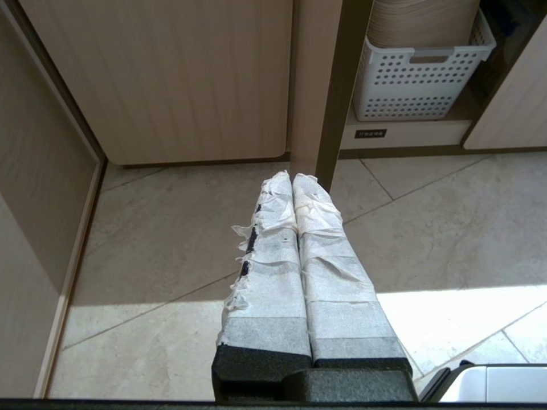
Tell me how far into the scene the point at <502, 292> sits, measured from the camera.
750 mm.
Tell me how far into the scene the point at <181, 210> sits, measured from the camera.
852 mm.
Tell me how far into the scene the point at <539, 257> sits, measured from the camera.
791 mm.
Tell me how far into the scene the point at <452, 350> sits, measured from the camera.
687 mm.
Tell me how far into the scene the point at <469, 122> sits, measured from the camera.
850 mm.
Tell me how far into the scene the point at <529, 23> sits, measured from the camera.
671 mm.
